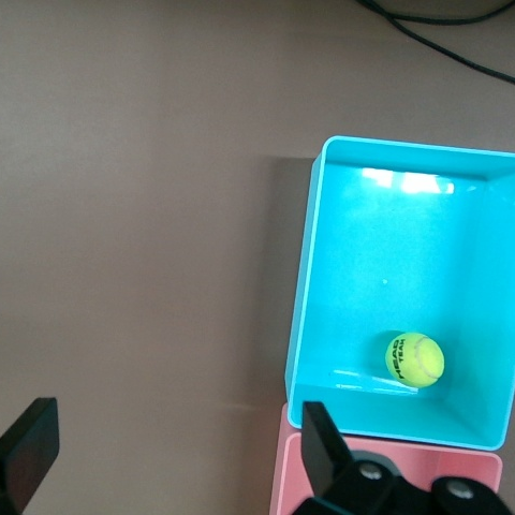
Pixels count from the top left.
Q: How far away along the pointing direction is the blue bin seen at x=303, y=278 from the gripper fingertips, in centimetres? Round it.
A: 29 cm.
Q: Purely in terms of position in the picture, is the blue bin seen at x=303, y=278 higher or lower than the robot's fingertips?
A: The blue bin seen at x=303, y=278 is higher in the picture.
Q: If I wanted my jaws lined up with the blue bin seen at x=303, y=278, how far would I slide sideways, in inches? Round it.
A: From here, 4 in to the right.
